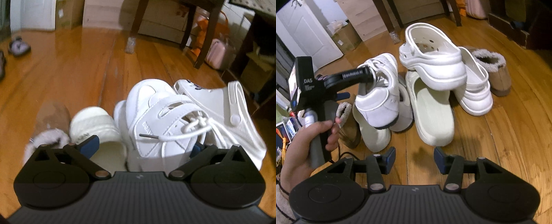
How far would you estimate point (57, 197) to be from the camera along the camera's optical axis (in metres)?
0.04

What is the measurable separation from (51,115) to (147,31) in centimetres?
93.7

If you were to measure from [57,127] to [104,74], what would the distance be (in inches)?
11.68

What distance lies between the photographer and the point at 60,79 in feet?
1.22

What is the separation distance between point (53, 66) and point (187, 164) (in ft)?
1.81

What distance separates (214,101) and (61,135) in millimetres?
263

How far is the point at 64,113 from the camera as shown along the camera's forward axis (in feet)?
0.80

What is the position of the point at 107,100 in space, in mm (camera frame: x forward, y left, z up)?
(359, 91, 20)

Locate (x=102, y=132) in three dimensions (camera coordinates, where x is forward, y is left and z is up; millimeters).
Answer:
(198, 59, -40)

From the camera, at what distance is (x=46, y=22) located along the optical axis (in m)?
0.67

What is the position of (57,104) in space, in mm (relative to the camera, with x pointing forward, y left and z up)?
(251, 188, 7)

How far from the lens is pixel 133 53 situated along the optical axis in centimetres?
62.5

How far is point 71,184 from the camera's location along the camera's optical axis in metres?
0.05

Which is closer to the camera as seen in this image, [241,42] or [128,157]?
[128,157]

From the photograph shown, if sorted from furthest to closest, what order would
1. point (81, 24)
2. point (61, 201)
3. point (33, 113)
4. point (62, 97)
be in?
1. point (81, 24)
2. point (62, 97)
3. point (33, 113)
4. point (61, 201)

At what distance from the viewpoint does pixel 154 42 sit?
850mm

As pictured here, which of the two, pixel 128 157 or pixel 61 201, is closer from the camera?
pixel 61 201

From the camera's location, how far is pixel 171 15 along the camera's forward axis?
2.495 ft

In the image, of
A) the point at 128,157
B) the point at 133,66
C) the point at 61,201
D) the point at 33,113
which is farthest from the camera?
the point at 133,66

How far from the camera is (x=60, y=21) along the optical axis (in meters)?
0.69

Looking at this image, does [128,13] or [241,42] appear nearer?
[241,42]

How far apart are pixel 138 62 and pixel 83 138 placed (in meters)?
0.46

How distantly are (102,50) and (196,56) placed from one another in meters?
0.70
